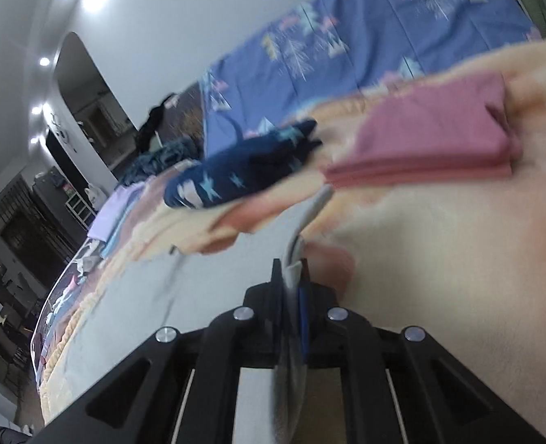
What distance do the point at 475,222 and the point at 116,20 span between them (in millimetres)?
2202

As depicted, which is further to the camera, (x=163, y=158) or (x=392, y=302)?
(x=163, y=158)

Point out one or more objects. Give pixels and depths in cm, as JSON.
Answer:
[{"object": "navy star-print garment", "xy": [243, 174], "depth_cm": 36.2}, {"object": "blanket", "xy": [470, 289], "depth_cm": 9.2}, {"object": "blue patterned sheet", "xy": [369, 36], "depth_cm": 64.8}]

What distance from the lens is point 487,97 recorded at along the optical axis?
0.165 metres

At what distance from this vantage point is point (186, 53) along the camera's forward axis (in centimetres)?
114.7

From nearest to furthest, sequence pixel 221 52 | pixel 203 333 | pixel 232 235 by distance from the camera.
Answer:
pixel 203 333, pixel 232 235, pixel 221 52

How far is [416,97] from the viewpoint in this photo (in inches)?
10.78

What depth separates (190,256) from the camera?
0.987ft

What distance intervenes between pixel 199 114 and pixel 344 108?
98.5 cm

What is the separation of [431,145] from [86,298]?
83.4 cm

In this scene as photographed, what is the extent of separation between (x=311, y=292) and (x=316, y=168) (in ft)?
0.936

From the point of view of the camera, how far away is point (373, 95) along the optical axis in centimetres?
49.2

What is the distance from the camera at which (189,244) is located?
345 mm

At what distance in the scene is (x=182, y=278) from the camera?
0.903 feet

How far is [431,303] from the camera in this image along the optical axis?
103 mm

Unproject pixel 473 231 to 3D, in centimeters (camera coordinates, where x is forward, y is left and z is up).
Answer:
(11.2, -11.8, -0.9)

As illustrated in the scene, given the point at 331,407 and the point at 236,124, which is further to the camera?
the point at 236,124

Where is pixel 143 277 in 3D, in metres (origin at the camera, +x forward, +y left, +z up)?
(0.344, 0.202, -0.089)
